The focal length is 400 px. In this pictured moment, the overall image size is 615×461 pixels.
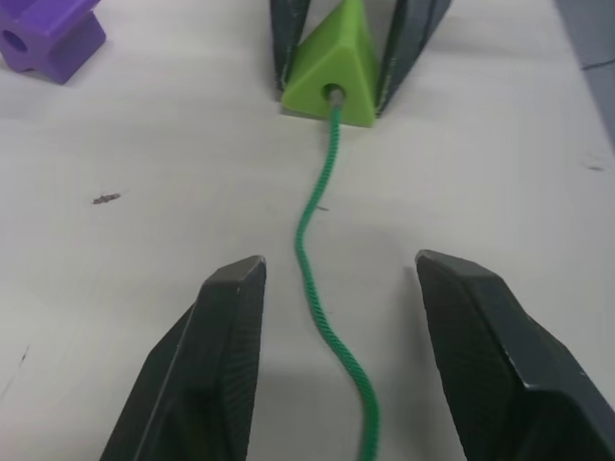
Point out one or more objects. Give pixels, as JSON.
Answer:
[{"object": "green lace", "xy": [310, 209]}]

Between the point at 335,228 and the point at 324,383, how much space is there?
0.042 m

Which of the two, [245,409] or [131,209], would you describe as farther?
[131,209]

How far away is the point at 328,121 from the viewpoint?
13.2 centimetres

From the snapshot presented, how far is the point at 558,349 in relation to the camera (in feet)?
0.203

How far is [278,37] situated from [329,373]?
0.104 m

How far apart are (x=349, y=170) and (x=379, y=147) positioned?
0.048 ft

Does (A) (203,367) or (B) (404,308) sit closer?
(A) (203,367)

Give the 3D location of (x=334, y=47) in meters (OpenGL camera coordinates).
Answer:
(0.008, 0.053, -0.113)

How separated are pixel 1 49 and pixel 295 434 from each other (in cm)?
15.5

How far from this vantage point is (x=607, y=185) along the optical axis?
124mm

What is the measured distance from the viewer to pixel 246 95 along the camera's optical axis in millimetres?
137

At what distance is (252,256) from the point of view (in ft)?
0.305

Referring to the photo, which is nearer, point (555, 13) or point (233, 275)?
point (233, 275)

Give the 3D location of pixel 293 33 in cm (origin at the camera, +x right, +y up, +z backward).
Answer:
(-0.4, 6.3, -12.6)

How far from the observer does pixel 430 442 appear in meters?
0.085

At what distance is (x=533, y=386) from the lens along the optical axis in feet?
0.185

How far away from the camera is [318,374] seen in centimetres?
8.8
